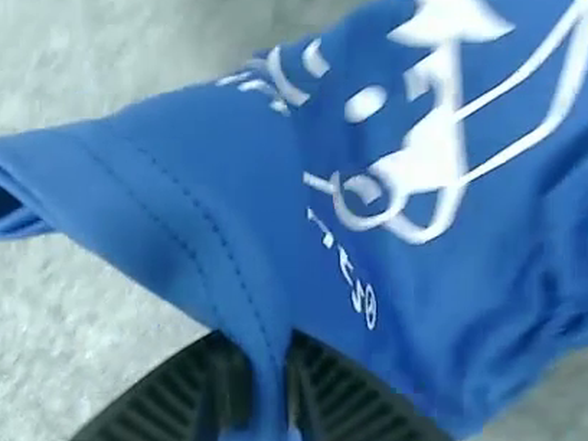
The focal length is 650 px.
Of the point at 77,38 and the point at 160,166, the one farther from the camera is the point at 77,38.
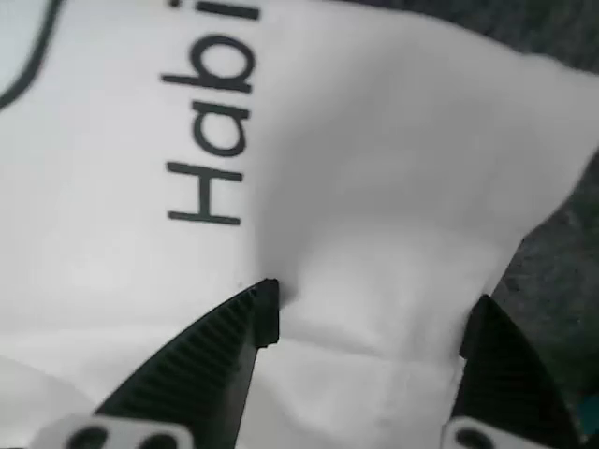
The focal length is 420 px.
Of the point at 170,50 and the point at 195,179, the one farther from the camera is the point at 195,179.
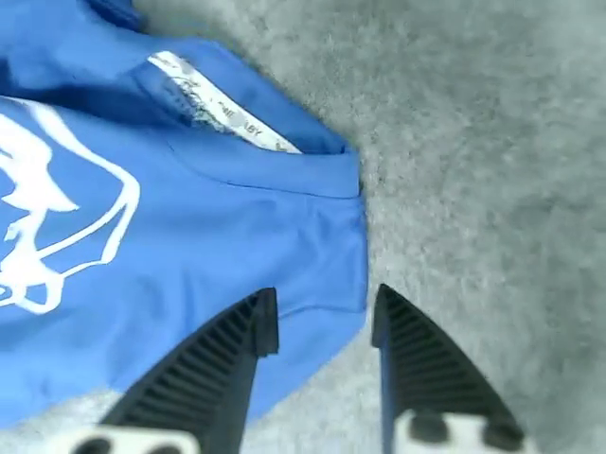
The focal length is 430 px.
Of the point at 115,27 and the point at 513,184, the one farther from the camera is the point at 513,184.
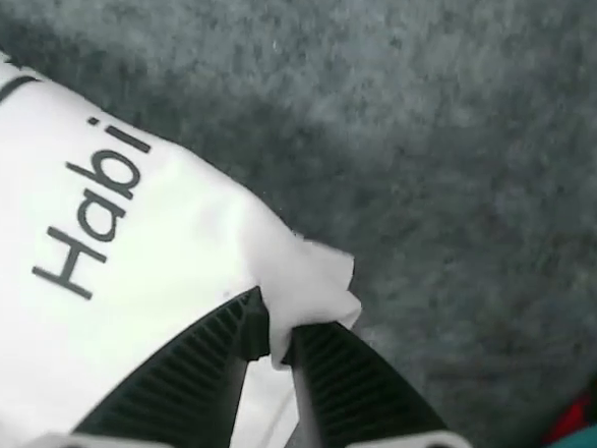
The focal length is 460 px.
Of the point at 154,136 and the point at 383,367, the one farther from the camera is the point at 154,136.
